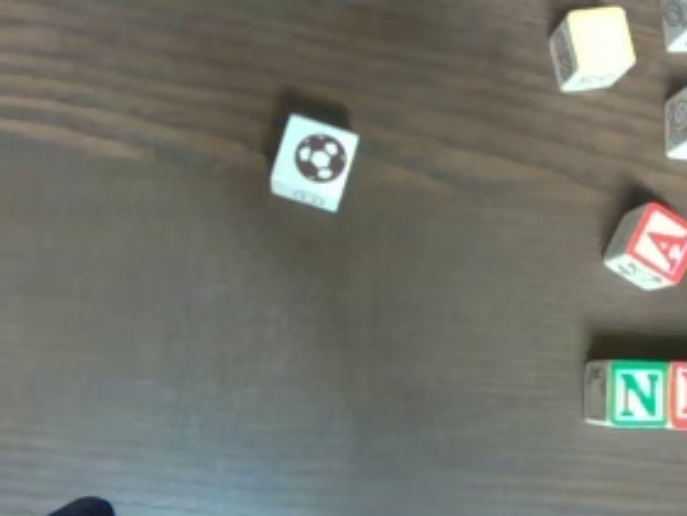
Camera distance of pixel column 106, row 382 in centimetres? Round it. Answer in a sentence. Answer: The depth is 35 cm.
Camera distance of pixel column 128, row 390 in centimetres? Round it. Answer in a sentence. Answer: The depth is 35 cm.
Camera distance of pixel column 448, row 441 in centimetres? Round it. Answer in a sentence. Answer: The depth is 36 cm.
Camera distance of pixel column 147, row 434 in centimetres? Round it. Answer in a sentence. Answer: The depth is 35 cm.
Camera distance of pixel column 287, row 480 in centimetres? Round it. Answer in a sentence. Answer: The depth is 35 cm.
Camera distance of pixel column 221, row 321 in centimetres? Round it. Answer in a sentence. Answer: The depth is 36 cm.
